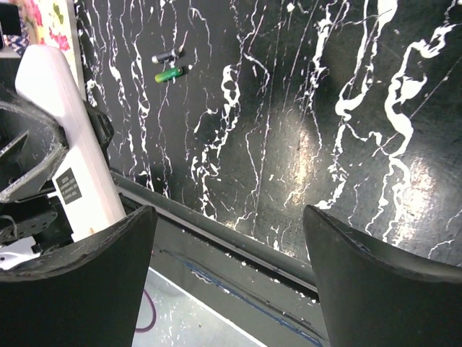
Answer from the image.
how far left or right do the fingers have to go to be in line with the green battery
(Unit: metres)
0.080 meters left
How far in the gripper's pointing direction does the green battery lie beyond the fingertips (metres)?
0.243 meters
